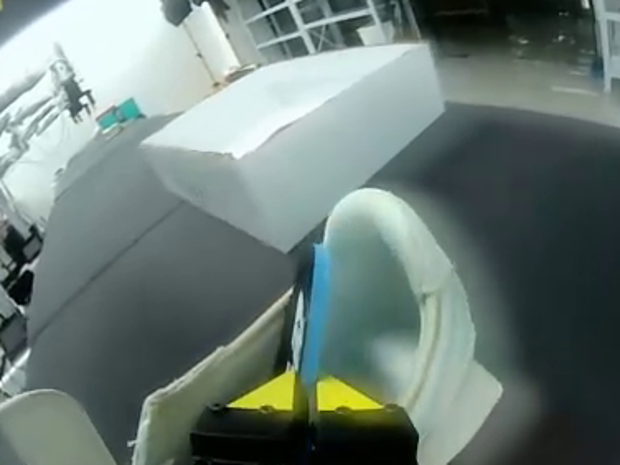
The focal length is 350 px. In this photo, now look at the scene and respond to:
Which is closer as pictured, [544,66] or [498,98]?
[498,98]

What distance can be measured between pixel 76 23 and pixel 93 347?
4.649 meters

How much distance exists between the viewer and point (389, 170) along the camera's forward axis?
0.352m

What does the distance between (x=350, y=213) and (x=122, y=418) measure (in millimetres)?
255

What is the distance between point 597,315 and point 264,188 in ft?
0.851

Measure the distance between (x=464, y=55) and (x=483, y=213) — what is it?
3.542m

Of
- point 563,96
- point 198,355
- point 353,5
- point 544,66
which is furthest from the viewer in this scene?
point 353,5

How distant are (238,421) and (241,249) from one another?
277mm

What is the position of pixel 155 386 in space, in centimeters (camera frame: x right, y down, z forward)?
(-12.7, 12.6, 24.6)

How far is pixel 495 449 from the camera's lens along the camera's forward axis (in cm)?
12.9

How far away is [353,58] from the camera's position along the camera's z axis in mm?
453

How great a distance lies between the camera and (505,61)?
8.168 ft

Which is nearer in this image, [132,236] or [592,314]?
[592,314]

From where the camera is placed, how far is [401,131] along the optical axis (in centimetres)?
36.8

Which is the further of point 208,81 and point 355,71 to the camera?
point 208,81

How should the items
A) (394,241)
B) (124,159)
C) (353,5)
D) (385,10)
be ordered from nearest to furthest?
(394,241) → (124,159) → (385,10) → (353,5)

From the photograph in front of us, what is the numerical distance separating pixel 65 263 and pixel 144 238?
0.268m

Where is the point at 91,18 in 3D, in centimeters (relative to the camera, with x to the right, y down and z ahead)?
(-271.7, -269.8, 310.7)

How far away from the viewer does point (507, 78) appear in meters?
2.225

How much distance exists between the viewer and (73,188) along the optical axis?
121.8cm

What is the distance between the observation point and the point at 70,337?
1.181ft

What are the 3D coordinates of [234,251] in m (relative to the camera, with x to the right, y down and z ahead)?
(-0.077, 0.019, 0.350)

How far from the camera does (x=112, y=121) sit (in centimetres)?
234.7
